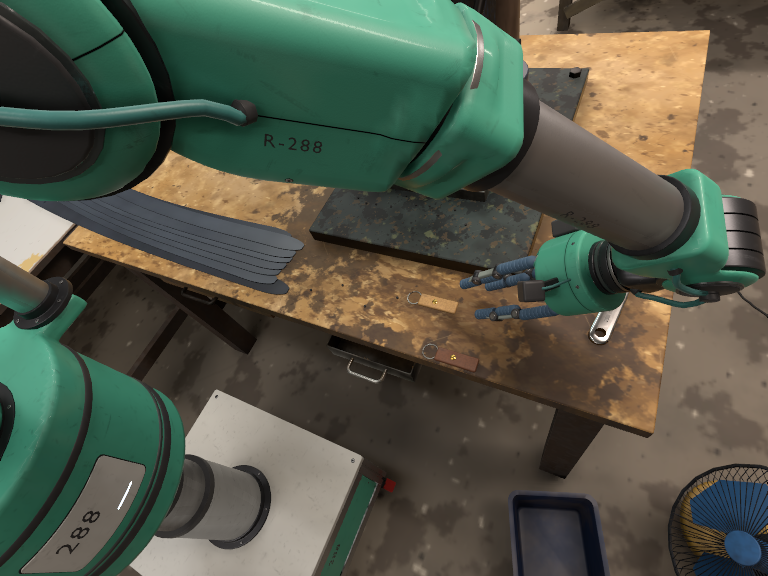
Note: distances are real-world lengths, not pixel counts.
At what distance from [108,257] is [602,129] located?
1.19 metres

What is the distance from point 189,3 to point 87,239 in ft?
3.98

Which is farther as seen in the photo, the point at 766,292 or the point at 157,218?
the point at 766,292

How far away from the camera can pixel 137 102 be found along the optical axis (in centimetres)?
15.2

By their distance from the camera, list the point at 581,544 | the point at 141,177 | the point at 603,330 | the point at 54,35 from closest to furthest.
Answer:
the point at 54,35, the point at 141,177, the point at 603,330, the point at 581,544

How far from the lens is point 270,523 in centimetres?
104.8

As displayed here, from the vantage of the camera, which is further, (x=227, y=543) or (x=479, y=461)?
(x=479, y=461)

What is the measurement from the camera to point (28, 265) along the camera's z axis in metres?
1.11

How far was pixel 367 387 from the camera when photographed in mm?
1522

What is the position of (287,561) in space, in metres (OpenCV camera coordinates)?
(-0.232, 0.657, 0.993)

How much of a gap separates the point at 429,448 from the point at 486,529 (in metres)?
0.28

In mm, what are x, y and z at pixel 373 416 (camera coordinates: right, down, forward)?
(-37, 453, 1458)

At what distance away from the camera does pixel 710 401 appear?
1227 millimetres

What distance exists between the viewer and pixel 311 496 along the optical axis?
1.06 meters

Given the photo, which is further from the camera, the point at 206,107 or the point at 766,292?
the point at 766,292

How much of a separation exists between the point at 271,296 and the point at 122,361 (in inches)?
57.43

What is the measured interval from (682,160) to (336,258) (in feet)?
2.23

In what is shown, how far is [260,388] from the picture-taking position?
1632mm

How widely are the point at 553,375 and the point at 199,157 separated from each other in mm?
581

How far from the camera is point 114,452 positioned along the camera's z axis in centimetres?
57.3

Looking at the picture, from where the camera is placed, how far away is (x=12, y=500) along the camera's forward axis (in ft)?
1.50

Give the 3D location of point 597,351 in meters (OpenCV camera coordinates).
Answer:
(0.321, 0.096, 0.622)

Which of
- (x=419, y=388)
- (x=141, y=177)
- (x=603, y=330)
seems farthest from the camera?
(x=419, y=388)
